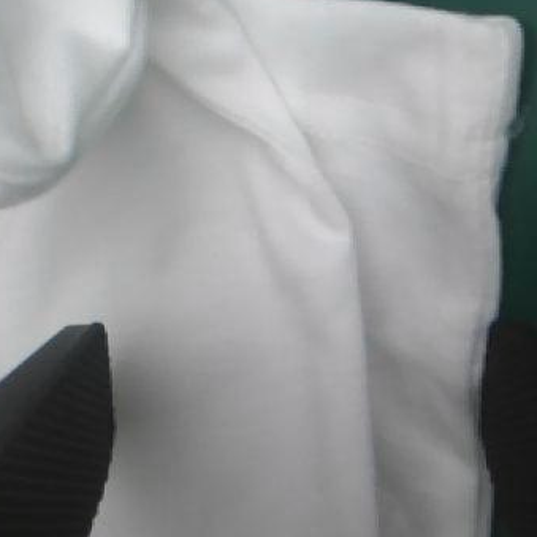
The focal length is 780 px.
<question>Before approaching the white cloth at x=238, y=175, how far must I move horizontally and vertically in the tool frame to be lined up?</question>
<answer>left: 1.0cm / up: 2.4cm</answer>
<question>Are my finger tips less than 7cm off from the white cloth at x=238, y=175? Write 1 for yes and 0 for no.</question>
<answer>1</answer>
